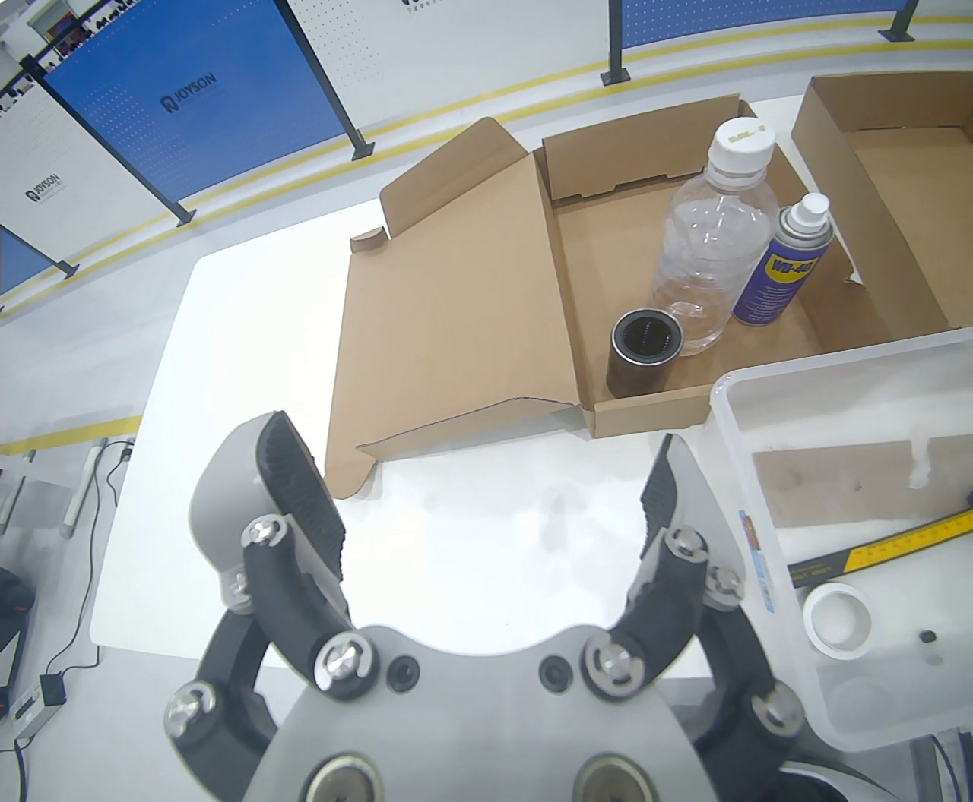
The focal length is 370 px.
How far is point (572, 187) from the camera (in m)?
0.41
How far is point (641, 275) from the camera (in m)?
0.37
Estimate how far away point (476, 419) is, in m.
0.27
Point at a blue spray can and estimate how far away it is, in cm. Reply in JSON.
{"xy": [806, 232], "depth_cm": 23.3}
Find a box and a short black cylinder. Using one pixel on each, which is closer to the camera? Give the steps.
Box: pixel (495, 288), depth ~ 34.8 cm
Short black cylinder: pixel (647, 338), depth ~ 28.7 cm
Depths: 28.7 < 34.8
Closer to the camera: short black cylinder
